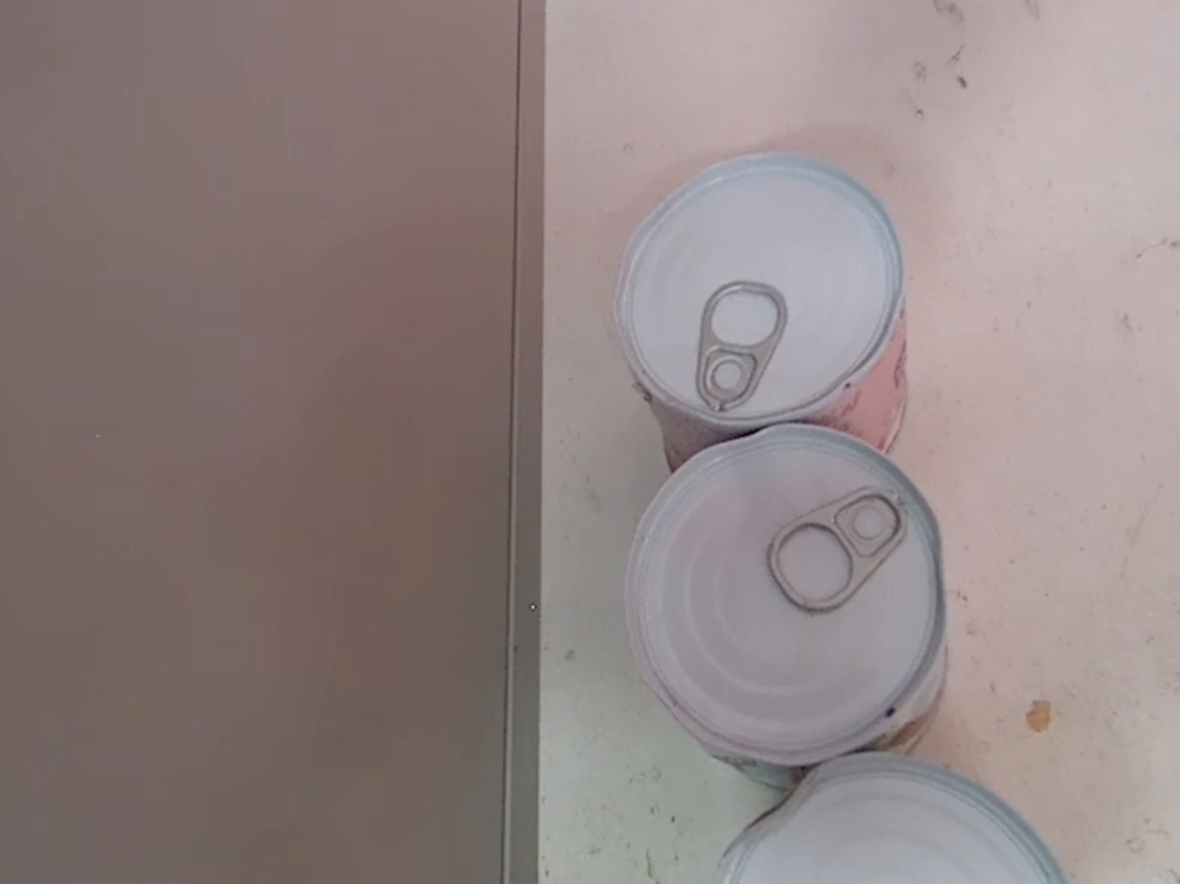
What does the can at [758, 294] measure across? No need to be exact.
7 cm
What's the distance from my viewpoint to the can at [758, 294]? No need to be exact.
26 cm
